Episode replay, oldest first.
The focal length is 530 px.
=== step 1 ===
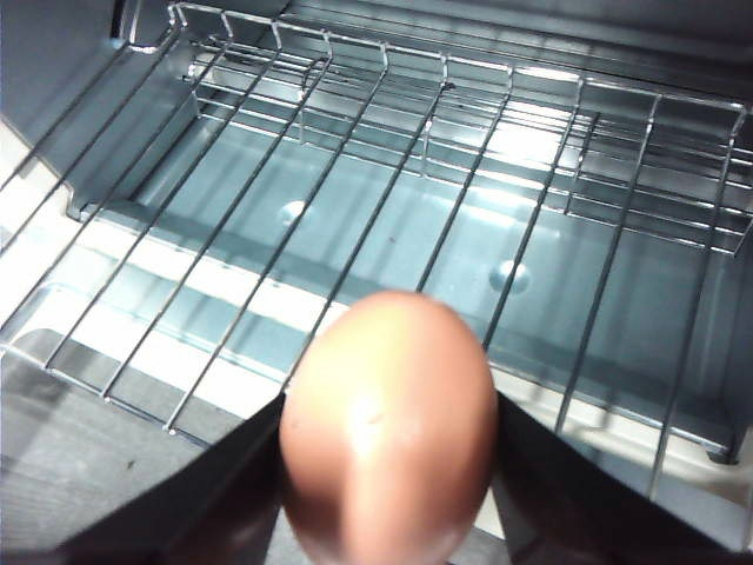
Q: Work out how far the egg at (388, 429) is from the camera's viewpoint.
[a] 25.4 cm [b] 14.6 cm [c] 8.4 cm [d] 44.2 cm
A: [c] 8.4 cm
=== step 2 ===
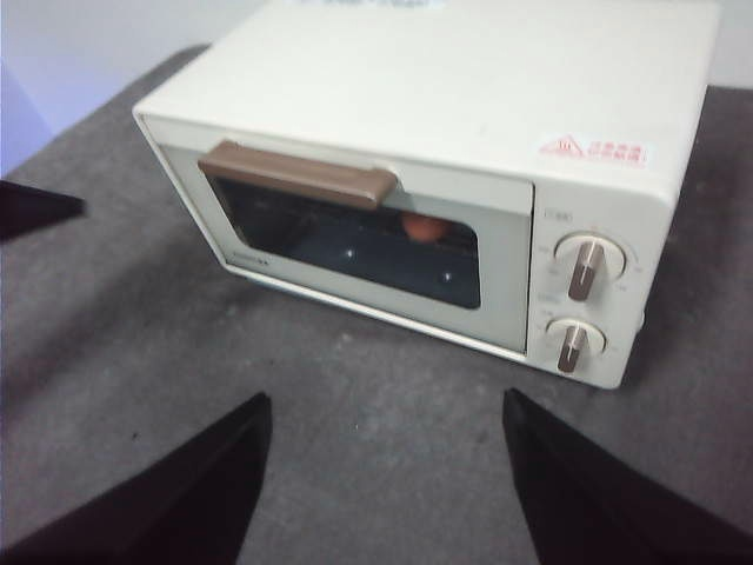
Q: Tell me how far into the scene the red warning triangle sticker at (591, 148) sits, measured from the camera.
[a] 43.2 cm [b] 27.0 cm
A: [b] 27.0 cm
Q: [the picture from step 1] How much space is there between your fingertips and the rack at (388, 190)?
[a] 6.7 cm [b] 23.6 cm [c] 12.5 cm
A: [c] 12.5 cm
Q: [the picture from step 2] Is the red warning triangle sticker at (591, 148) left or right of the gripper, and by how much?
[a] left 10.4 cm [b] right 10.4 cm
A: [b] right 10.4 cm
